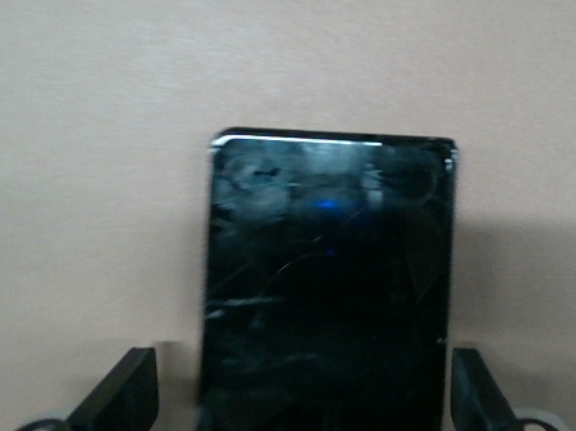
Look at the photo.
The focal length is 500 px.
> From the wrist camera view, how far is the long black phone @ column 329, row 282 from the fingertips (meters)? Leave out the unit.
0.038
